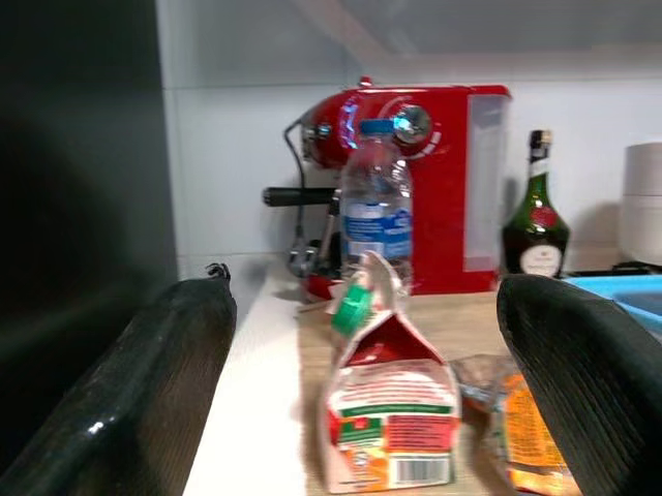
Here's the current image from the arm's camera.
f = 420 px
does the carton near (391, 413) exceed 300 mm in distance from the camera Nope
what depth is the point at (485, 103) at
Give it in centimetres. The depth is 48.8 cm.
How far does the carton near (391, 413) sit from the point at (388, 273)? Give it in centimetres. Approximately 7.3 cm.
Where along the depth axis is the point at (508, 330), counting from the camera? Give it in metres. Looks like 0.097 m.
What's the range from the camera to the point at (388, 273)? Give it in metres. Roughly 0.229 m from the viewpoint.
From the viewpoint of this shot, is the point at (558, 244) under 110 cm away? Yep
